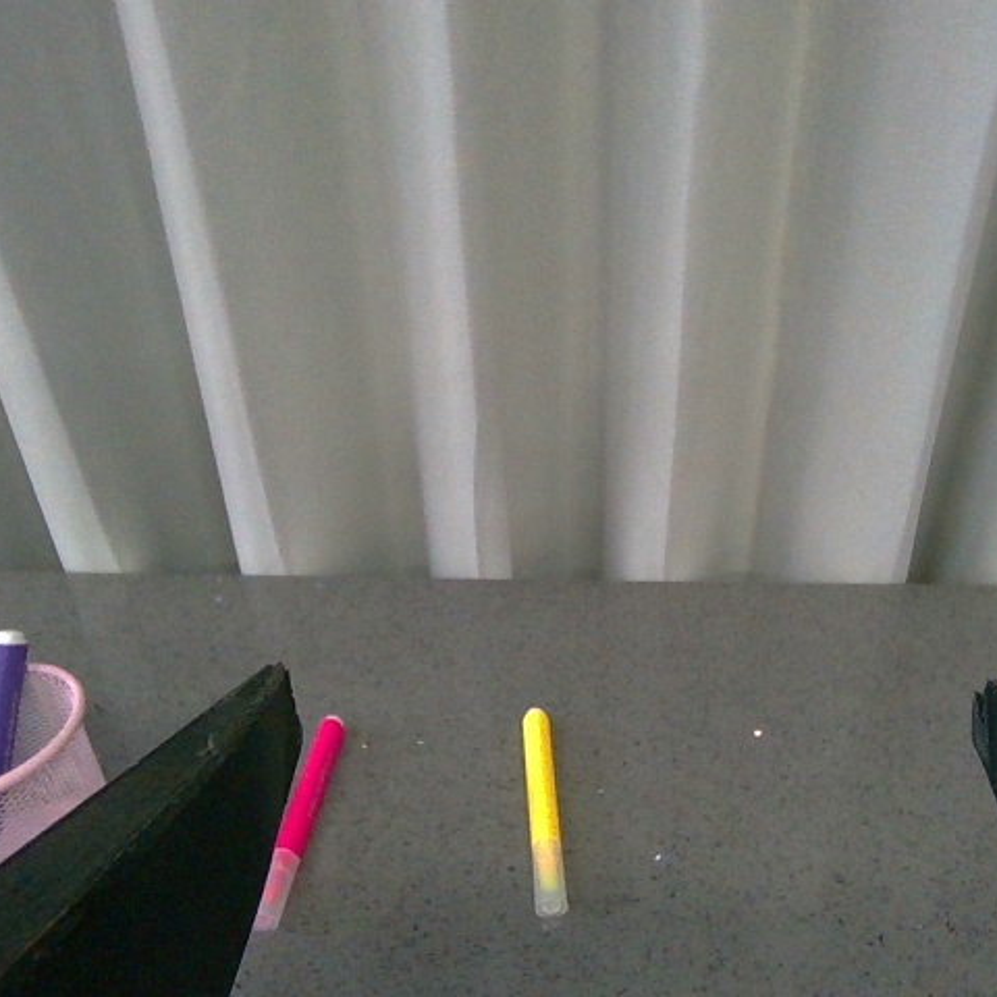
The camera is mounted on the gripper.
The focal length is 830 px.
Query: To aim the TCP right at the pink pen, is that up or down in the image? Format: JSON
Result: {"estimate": "down"}
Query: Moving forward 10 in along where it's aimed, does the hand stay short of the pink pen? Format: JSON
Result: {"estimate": false}
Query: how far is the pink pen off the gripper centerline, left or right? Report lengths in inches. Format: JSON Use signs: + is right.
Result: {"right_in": -5.6}
